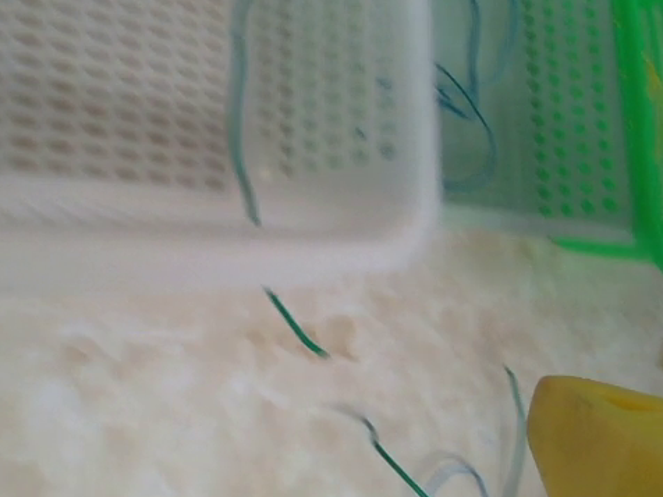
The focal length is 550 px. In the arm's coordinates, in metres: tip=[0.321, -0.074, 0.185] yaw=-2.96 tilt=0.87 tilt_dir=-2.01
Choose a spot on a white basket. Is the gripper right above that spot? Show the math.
White basket: pixel (25, 27)
Going straight down, the gripper lands at: (26, 348)
Offset right in the picture ~ -0.016 m
Offset up in the picture ~ 0.140 m
Picture right, in the arm's axes = (cos(yaw), sin(yaw)) = (cos(-2.96), sin(-2.96)) = (-0.984, -0.181)
Picture up, in the arm's axes = (-sin(yaw), cos(yaw)) = (0.181, -0.984)
Move = offset right * picture right + offset up * picture up = -0.016 * (-0.984, -0.181) + 0.140 * (0.181, -0.984) = (0.041, -0.135) m
New position = tip + move = (0.321, -0.074) + (0.041, -0.135) = (0.362, -0.209) m
Distance to move = sqrt(0.041**2 + (-0.135)**2) = 0.141 m
Lined up (within 0.02 m)? 0.141 >= 0.02, so no
